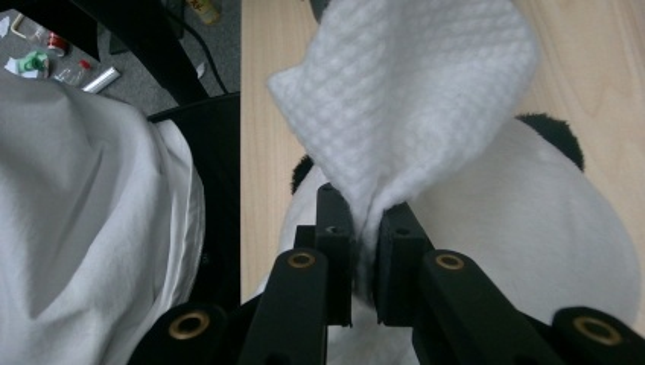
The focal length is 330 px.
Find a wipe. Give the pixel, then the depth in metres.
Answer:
[403, 98], 0.086 metres

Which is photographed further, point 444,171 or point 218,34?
point 218,34

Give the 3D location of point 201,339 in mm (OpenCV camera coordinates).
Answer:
(-19, 25, 51)

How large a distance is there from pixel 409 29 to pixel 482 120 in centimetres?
3.0

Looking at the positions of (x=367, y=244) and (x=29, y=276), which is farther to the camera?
(x=29, y=276)

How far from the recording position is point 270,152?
24.6 centimetres

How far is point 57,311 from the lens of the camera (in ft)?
0.79

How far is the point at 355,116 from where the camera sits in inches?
3.17

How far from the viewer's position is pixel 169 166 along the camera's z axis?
33.5 centimetres

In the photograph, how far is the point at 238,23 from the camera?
1135 millimetres

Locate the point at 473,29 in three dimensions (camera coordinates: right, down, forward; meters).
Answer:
(0.038, -0.039, 0.083)

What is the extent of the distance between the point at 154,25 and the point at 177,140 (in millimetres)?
157

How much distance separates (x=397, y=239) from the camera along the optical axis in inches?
2.93

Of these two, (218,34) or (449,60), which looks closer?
(449,60)

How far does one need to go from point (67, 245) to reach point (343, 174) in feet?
0.89

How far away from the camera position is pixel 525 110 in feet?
0.70

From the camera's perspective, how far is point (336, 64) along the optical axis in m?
0.08

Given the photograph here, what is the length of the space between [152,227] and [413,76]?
0.910ft
